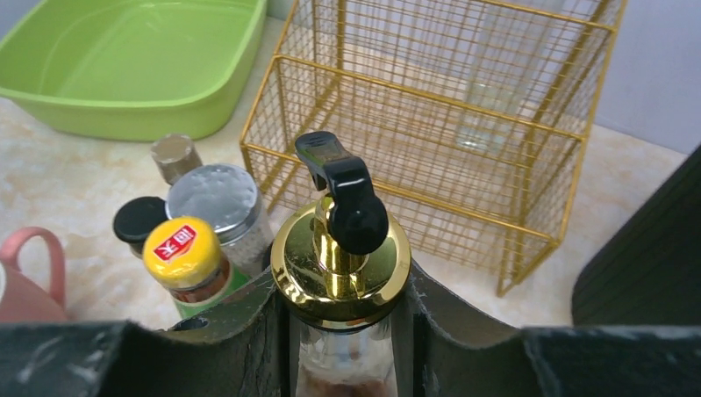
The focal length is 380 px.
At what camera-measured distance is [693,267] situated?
21.9 centimetres

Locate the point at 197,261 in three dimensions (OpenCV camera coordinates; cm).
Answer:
(-6.8, 2.8, 17.1)

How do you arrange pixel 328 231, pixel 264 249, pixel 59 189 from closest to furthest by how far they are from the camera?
1. pixel 328 231
2. pixel 264 249
3. pixel 59 189

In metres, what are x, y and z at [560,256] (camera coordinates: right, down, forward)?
(0.221, 0.061, 0.392)

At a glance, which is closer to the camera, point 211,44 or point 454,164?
point 454,164

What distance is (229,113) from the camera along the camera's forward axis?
18.54 inches

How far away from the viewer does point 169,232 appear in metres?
0.177

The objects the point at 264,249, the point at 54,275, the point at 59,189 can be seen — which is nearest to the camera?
the point at 264,249

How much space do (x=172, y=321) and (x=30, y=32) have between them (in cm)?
41.7

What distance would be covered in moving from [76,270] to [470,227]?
15.62 inches

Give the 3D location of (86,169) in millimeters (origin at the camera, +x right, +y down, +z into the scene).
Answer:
(-304, -34, 439)

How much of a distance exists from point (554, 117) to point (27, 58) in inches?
24.40

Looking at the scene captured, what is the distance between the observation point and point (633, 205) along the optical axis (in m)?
0.435

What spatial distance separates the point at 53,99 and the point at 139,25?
28.5 cm

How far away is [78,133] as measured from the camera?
17.90 inches

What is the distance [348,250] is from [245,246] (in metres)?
0.159

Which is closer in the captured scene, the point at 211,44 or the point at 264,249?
the point at 264,249

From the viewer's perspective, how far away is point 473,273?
0.378 m

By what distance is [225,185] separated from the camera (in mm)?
244

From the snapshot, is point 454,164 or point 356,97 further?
point 356,97

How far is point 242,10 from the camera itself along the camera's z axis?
24.79 inches

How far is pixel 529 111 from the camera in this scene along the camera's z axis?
1.678 ft

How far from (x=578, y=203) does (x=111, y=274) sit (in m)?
0.505
